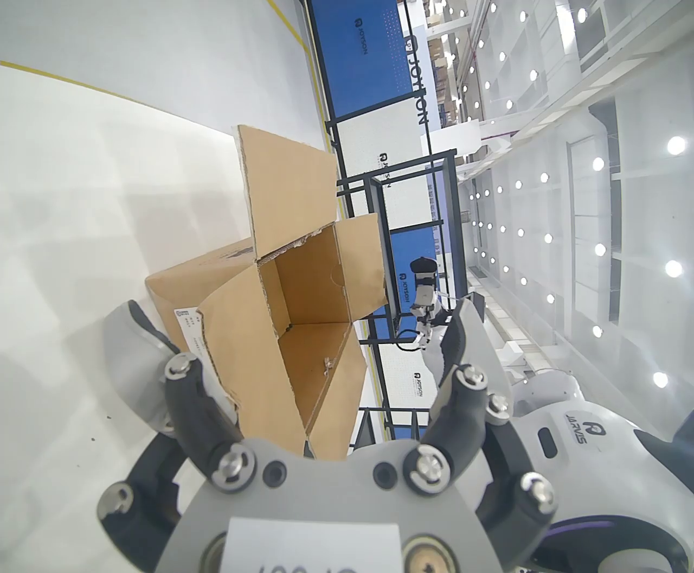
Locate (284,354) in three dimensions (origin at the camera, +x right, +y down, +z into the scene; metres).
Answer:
(-0.094, 0.124, 0.513)

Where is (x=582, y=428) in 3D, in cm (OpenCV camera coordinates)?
(43.3, 23.7, 41.4)

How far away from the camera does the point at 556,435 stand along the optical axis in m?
0.434

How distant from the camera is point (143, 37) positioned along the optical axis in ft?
3.189

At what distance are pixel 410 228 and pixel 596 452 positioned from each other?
3.004m

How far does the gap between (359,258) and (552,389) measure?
538mm

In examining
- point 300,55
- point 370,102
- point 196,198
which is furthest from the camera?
point 370,102

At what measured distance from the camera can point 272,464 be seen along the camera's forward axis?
2.37 inches

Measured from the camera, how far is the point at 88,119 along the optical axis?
0.258 m

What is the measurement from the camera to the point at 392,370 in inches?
139.44

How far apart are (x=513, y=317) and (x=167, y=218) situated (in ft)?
22.409

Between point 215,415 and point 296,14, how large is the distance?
379.8cm

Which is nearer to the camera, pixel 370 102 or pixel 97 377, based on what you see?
pixel 97 377

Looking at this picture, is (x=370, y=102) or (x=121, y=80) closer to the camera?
(x=121, y=80)

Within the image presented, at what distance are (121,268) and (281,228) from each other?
189 millimetres

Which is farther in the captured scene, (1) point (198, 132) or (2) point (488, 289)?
(2) point (488, 289)

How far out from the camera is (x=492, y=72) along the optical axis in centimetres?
445.5

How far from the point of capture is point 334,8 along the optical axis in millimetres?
2643

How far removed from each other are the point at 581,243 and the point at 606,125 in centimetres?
171.0

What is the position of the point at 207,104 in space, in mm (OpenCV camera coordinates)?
(-644, -965, 1292)

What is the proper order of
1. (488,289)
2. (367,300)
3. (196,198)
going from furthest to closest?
1. (488,289)
2. (367,300)
3. (196,198)

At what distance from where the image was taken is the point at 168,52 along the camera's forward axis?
3.558ft

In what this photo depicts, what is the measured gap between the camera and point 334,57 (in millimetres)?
2817
